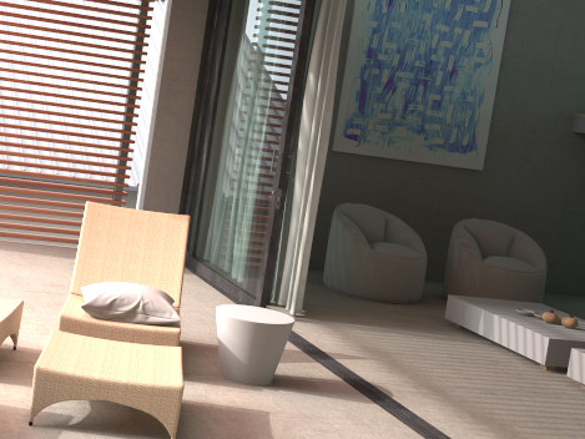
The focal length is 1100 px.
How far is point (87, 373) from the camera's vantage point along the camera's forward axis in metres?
5.09

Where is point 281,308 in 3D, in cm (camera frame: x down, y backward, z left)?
(72, -894, 10)

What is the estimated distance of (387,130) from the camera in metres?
11.4

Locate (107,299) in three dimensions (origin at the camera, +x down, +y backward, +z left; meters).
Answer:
(0.46, -6.29, 1.06)

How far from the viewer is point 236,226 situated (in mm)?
9191

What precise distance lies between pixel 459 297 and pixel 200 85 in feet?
10.6

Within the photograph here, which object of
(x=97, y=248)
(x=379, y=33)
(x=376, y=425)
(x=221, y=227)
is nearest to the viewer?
(x=376, y=425)

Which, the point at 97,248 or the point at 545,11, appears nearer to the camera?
the point at 97,248

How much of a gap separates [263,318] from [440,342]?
253cm

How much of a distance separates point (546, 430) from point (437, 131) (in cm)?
548

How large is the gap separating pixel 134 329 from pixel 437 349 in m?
2.88

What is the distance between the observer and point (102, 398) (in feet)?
16.7

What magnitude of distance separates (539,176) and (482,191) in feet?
2.29

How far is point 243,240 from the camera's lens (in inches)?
354

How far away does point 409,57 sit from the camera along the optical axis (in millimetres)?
11328

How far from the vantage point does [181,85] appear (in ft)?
34.6

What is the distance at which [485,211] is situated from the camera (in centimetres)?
1195

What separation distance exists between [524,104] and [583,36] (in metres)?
0.98

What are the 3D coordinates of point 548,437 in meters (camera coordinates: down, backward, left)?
(1.21, -6.39, -1.41)

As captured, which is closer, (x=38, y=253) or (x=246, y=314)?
(x=246, y=314)

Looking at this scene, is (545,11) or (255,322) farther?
(545,11)

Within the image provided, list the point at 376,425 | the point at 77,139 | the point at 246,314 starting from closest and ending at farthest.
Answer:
the point at 376,425
the point at 246,314
the point at 77,139

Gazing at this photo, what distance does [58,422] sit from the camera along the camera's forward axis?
5.20m
